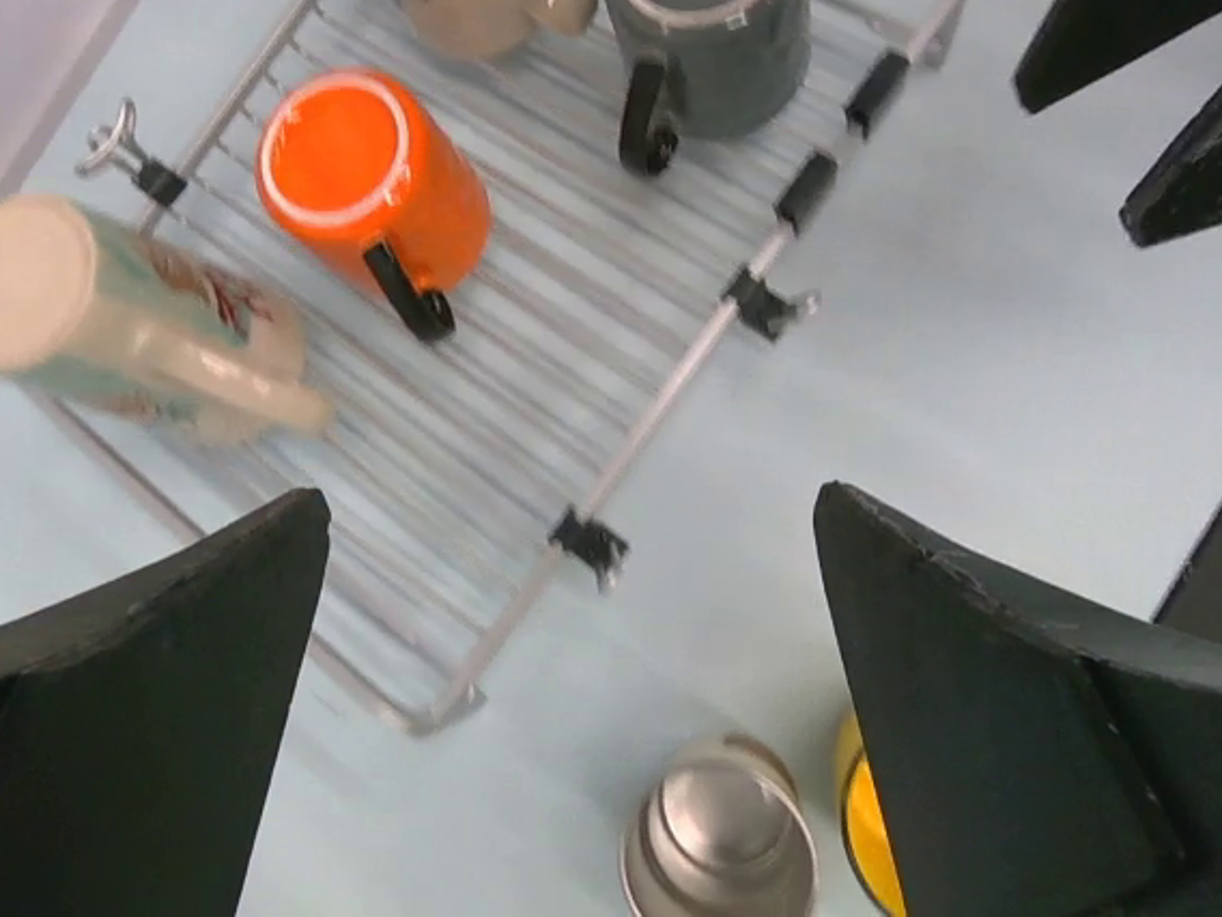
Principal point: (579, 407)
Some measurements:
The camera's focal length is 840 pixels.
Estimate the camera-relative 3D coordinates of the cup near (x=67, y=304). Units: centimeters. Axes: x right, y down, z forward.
(-19.1, -3.8, 31.0)
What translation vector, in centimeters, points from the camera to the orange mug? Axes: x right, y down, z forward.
(-9.1, -9.6, 35.6)
